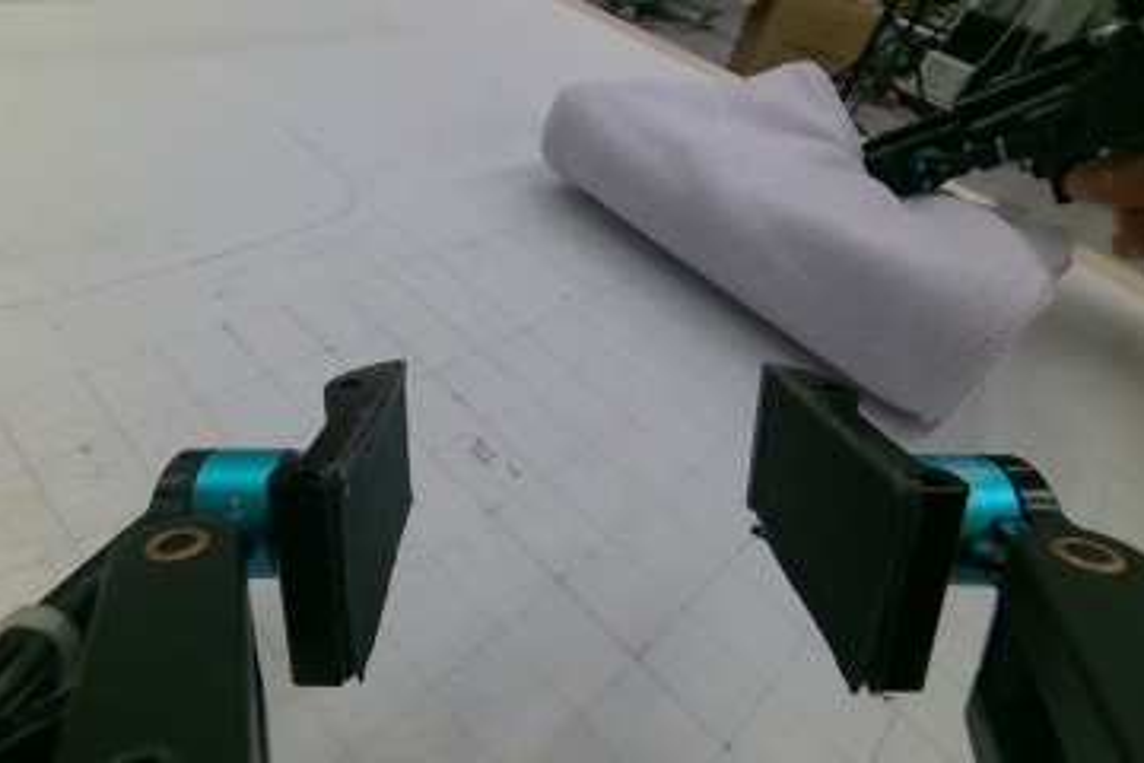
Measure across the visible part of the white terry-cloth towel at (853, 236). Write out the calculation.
Real size ≈ 17.2 cm
Opposite edges: (629, 82), (1006, 342)
Size in the image = sqrt((1006 - 629)^2 + (342 - 82)^2) = 458 px
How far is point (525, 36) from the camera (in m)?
0.469
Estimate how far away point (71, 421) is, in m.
0.166
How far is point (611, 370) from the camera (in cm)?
22.4
